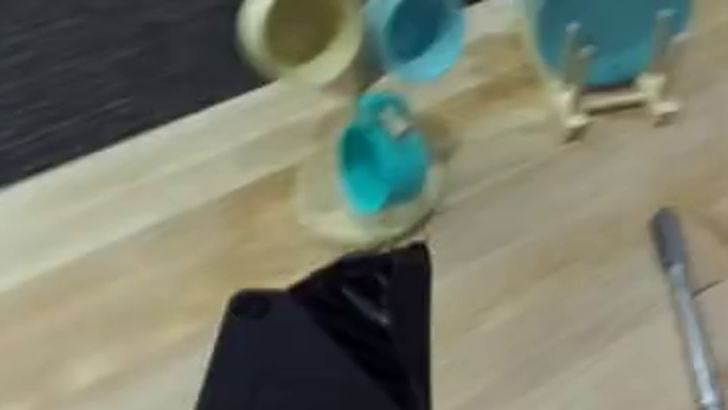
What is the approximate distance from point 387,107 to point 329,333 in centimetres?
28.1

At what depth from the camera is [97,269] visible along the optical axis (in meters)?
0.494

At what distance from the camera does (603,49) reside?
51.8 centimetres

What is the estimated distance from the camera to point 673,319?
42.5cm

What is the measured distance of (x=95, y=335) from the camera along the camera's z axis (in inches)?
18.22

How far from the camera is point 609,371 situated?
410mm

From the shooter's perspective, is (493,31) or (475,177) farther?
(493,31)

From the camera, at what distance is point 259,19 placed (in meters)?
0.364

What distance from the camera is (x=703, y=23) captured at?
580 millimetres

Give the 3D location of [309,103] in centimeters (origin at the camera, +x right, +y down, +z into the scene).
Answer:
(-4.1, -7.9, 56.9)

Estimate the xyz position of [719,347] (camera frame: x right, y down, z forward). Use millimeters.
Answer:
(209, 84, 411)

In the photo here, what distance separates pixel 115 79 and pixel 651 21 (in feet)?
5.566

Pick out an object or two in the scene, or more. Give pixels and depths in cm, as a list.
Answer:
- silver pen (687,317): 41.6 cm

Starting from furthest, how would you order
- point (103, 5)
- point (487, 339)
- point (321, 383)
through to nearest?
point (103, 5) → point (487, 339) → point (321, 383)

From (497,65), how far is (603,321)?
235mm

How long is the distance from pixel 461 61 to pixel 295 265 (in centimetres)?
22.3

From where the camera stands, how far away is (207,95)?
188.6 centimetres

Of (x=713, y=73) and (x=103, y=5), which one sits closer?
(x=713, y=73)
